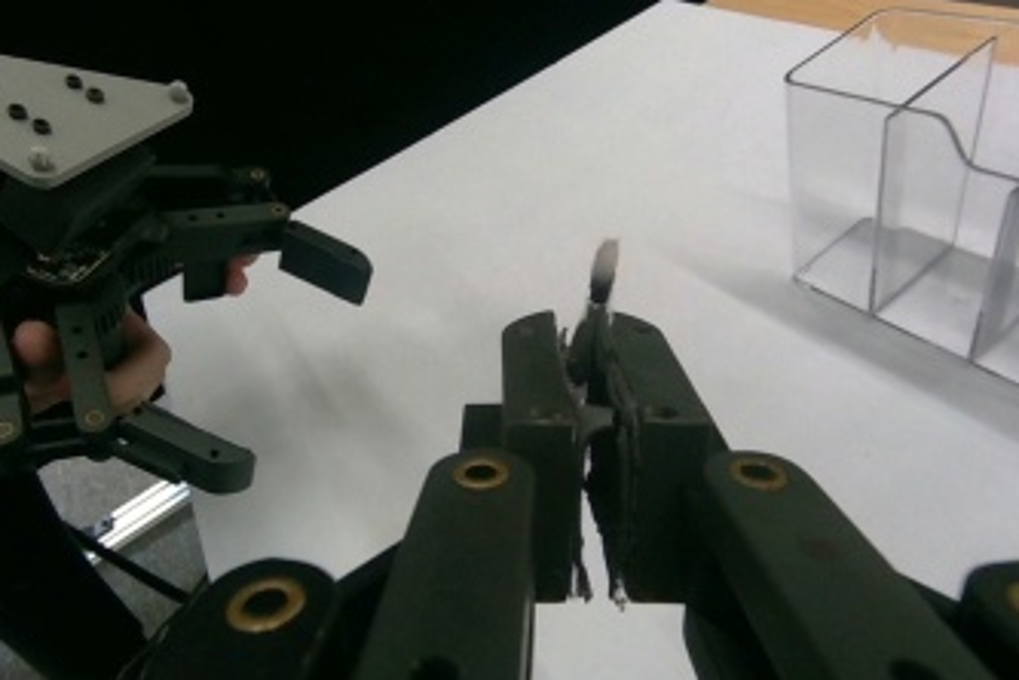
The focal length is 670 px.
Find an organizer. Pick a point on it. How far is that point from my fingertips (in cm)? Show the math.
Where the fingertips would meet: at (564, 390), depth ≈ 11.2 cm
Organizer: at (950, 182), depth ≈ 21.2 cm
Ahead = object depth − fingertip depth = 21.2 − 11.2 = 10.0 cm
Right of the fingertips ≈ 13.2 cm
Down from the fingertips ≈ -5.9 cm
Straight-line distance = √(ahead² + right² + down²) = √(10.0² + 13.2² + (-5.9)²) = 17.6 cm
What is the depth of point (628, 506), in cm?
8.1
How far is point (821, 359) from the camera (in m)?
0.28
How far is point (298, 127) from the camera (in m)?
0.98
